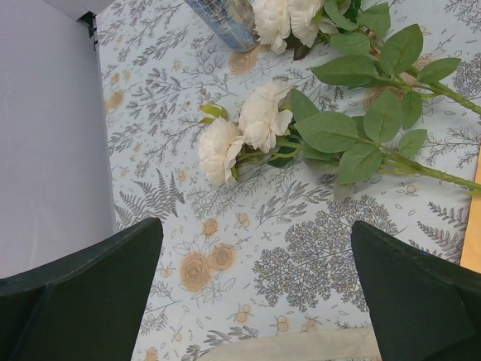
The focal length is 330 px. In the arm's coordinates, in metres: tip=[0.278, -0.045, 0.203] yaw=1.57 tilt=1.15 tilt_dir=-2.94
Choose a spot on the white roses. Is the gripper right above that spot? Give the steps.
White roses: pixel (248, 127)
Going straight down, the gripper lands at: (337, 247)
Gap right in the image ~ -0.068 m
Gap up in the image ~ 0.113 m
Image right, in the arm's axes = (cos(yaw), sin(yaw)) = (cos(1.57), sin(1.57)) = (0.001, 1.000)
Image up, in the arm's axes = (-sin(yaw), cos(yaw)) = (-1.000, 0.001)
Move = gap right * image right + gap up * image up = -0.068 * (0.001, 1.000) + 0.113 * (-1.000, 0.001) = (-0.113, -0.068) m
Goal = tip + move = (0.278, -0.045) + (-0.113, -0.068) = (0.165, -0.113) m
Length of the move = sqrt((-0.113)**2 + (-0.068)**2) = 0.132 m
Lined up (within 0.02 m)? 0.132 >= 0.02, so no
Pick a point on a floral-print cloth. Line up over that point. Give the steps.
Floral-print cloth: pixel (315, 252)
Going straight down, the gripper lands at: (337, 247)
Gap right in the image ~ -0.023 m
Gap up in the image ~ -0.004 m
Image right, in the arm's axes = (cos(yaw), sin(yaw)) = (cos(1.57), sin(1.57)) = (0.001, 1.000)
Image up, in the arm's axes = (-sin(yaw), cos(yaw)) = (-1.000, 0.001)
Move = gap right * image right + gap up * image up = -0.023 * (0.001, 1.000) + (-0.004) * (-1.000, 0.001) = (0.004, -0.023) m
Goal = tip + move = (0.278, -0.045) + (0.004, -0.023) = (0.282, -0.068) m
Length of the move = sqrt(0.004**2 + (-0.023)**2) = 0.023 m
Lined up before moving (within 0.02 m)? 0.023 >= 0.02, so no
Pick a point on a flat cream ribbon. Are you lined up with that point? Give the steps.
Flat cream ribbon: pixel (281, 347)
Going straight down, the gripper lands at: (337, 247)
Gap right in the image ~ -0.061 m
Gap up in the image ~ -0.096 m
Image right, in the arm's axes = (cos(yaw), sin(yaw)) = (cos(1.57), sin(1.57)) = (0.001, 1.000)
Image up, in the arm's axes = (-sin(yaw), cos(yaw)) = (-1.000, 0.001)
Move = gap right * image right + gap up * image up = -0.061 * (0.001, 1.000) + (-0.096) * (-1.000, 0.001) = (0.096, -0.061) m
Goal = tip + move = (0.278, -0.045) + (0.096, -0.061) = (0.374, -0.106) m
Length of the move = sqrt(0.096**2 + (-0.061)**2) = 0.114 m
Lined up (within 0.02 m)? 0.114 >= 0.02, so no
